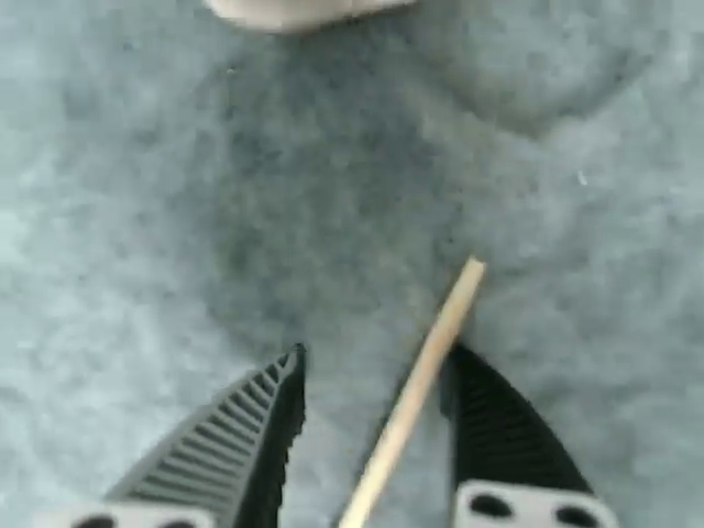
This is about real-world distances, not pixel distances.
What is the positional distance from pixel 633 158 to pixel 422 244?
0.159ft

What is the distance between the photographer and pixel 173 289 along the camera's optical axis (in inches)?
4.64

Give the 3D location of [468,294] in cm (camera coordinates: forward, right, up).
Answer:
(11.9, 2.8, -0.7)

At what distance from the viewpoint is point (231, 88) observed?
4.00 inches

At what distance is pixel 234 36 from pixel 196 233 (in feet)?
0.139

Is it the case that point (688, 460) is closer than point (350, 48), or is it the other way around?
point (350, 48)

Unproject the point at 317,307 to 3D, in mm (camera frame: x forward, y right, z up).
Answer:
(120, -8, -10)

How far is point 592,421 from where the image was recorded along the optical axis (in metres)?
0.134

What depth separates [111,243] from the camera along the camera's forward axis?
0.113 m

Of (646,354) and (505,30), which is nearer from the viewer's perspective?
(505,30)

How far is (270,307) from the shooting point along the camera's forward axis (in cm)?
12.0

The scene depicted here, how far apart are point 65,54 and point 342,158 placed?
0.059 metres

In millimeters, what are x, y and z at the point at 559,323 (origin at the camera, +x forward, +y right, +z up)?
(123, 52, -14)

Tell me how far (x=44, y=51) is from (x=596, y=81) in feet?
0.367

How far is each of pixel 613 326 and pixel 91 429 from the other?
137mm

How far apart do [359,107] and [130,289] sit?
68mm

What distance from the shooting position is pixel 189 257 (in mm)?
115

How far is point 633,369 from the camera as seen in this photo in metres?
0.128

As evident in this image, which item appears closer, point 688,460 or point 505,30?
point 505,30

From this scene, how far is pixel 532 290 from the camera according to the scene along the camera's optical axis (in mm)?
120

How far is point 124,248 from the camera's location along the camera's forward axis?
11.4 cm
